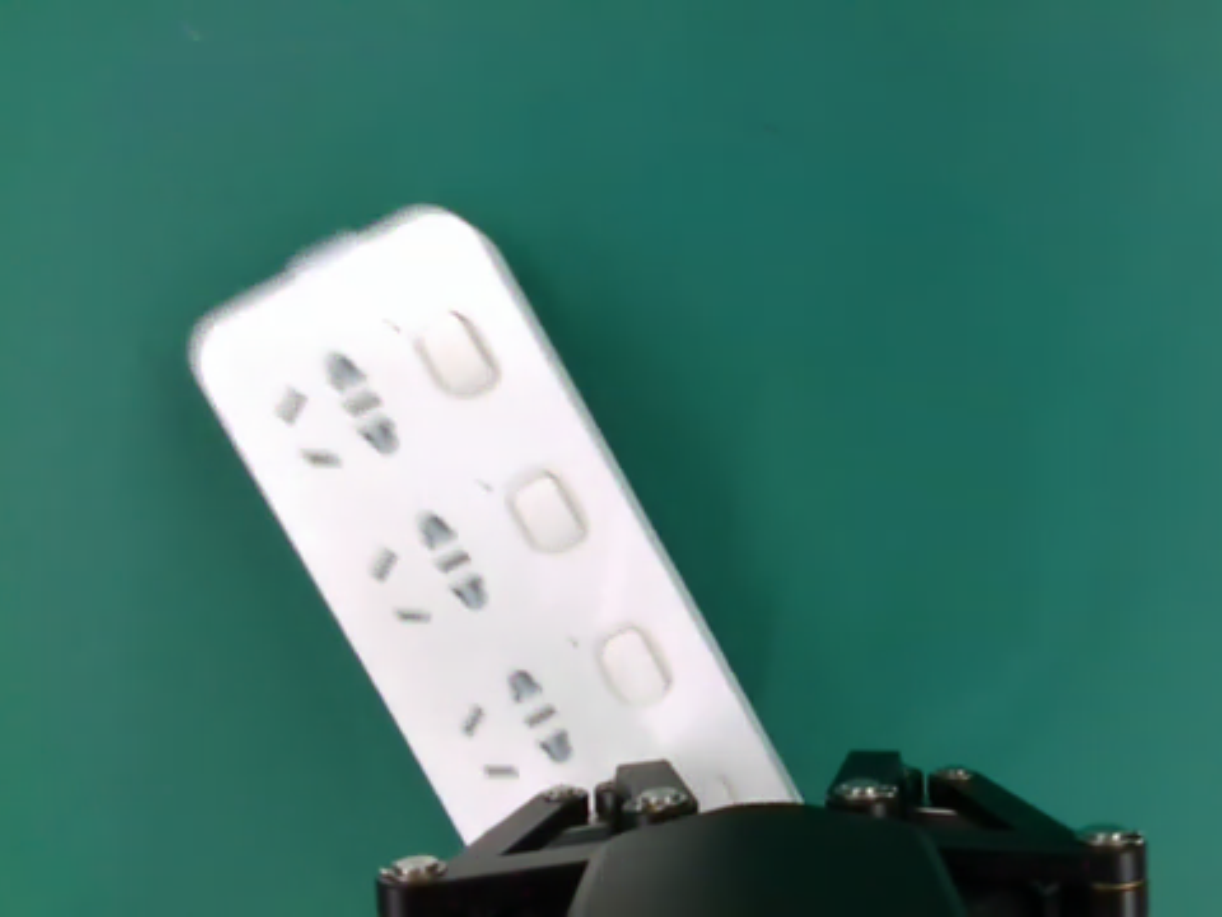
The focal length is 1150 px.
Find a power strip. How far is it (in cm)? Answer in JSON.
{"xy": [375, 368], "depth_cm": 27.1}
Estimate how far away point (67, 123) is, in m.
0.291
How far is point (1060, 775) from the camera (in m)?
0.312
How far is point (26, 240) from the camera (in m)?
0.292
